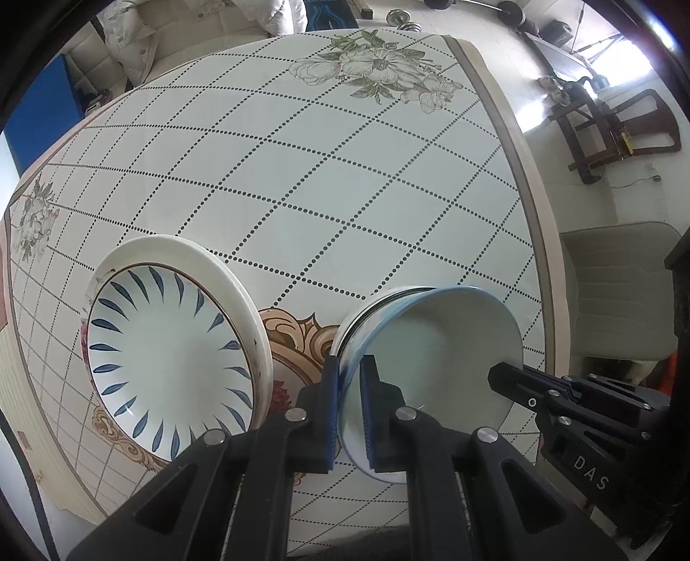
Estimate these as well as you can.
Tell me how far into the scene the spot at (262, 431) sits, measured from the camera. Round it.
0.07 metres
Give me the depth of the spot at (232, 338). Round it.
0.18 metres
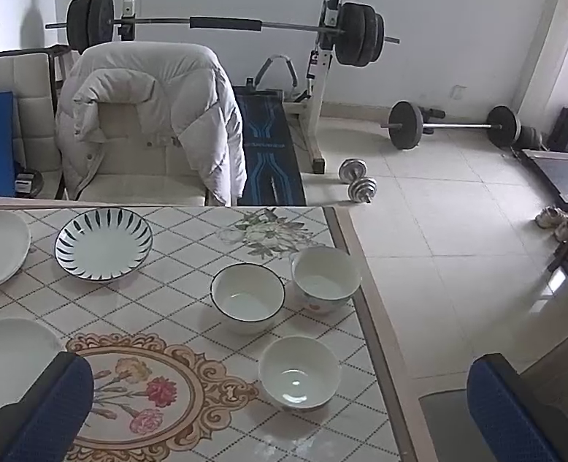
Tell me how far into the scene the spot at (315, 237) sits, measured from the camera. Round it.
0.86 metres
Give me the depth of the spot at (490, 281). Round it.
1.86 metres
